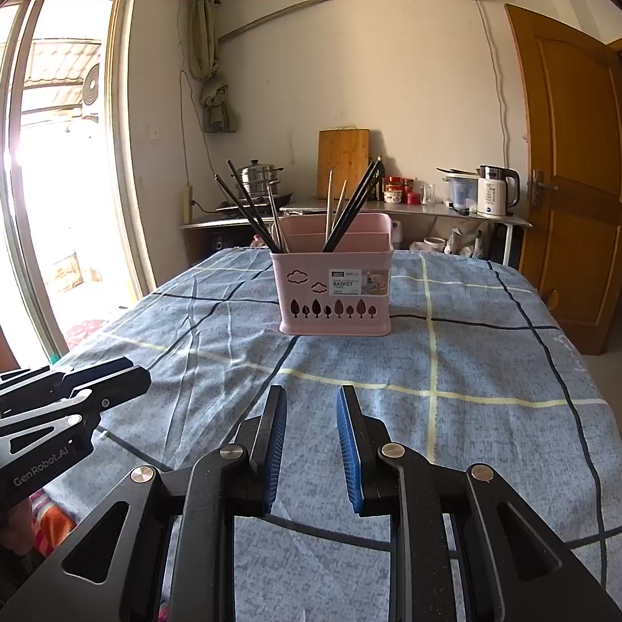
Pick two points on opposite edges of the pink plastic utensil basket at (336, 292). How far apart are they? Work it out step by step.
Physical size ≈ 13.9 cm
Edge pixels: (274, 274), (389, 274)
Size in the image = 389 - 274 = 115 px
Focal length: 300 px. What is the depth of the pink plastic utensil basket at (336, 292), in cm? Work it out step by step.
Depth = focal length × physical size / size in the image = 300 × 13.9 / 115 = 36.3 cm
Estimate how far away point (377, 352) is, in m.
0.337
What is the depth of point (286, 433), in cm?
24.5
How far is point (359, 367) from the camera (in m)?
0.318
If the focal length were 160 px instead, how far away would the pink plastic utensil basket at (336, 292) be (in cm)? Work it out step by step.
Depth = focal length × physical size / size in the image = 160 × 13.9 / 115 = 19.3 cm
